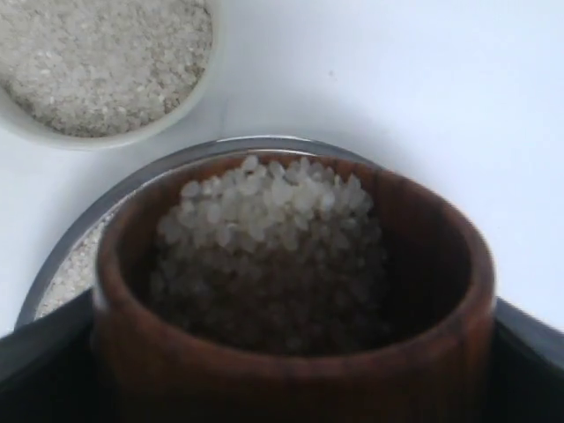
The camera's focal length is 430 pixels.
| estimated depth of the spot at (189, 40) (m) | 0.210 |
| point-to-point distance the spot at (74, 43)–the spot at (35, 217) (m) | 0.092 |
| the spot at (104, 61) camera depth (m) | 0.209 |
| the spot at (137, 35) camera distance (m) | 0.210 |
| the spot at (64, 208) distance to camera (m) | 0.233 |
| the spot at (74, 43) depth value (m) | 0.209 |
